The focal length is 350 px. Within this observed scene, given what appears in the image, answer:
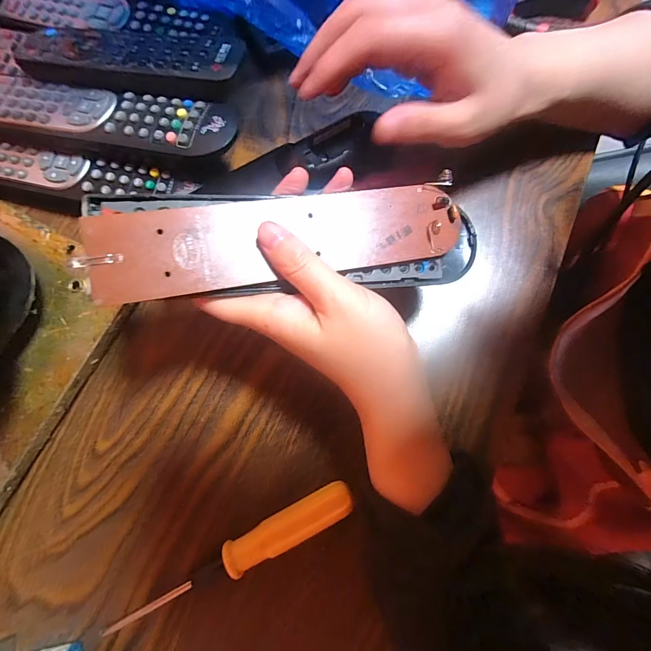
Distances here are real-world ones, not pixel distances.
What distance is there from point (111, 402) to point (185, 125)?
188mm

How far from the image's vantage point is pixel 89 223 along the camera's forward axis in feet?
0.505

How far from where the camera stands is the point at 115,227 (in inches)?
6.15

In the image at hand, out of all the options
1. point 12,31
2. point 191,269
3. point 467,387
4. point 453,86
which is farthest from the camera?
point 12,31

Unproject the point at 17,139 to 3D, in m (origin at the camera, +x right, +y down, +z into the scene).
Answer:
(-0.219, -0.132, 0.251)

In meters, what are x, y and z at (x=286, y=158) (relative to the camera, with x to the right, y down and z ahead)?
(-0.027, -0.117, 0.247)

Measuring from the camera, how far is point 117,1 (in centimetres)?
27.6

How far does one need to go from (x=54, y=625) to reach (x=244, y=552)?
0.124 meters

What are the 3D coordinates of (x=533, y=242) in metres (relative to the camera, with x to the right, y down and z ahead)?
(0.153, -0.061, 0.260)

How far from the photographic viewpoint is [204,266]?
164mm

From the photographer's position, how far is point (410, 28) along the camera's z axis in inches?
6.59

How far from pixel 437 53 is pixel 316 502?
0.816 feet

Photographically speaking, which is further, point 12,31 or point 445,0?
point 12,31

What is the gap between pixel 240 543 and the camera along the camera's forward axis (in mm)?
207

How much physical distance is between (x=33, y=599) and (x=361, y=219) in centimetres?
29.6

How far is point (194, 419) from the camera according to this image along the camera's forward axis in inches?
9.26

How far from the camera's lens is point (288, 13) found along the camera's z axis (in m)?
0.213

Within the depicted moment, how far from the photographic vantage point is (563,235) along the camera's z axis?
0.856ft

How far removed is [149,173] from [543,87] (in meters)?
0.254

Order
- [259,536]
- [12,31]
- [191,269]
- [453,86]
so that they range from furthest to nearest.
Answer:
[12,31], [259,536], [453,86], [191,269]

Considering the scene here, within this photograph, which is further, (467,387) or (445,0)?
(467,387)

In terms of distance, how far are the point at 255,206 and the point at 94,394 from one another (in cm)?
17.4

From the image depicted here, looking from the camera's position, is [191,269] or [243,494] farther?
[243,494]
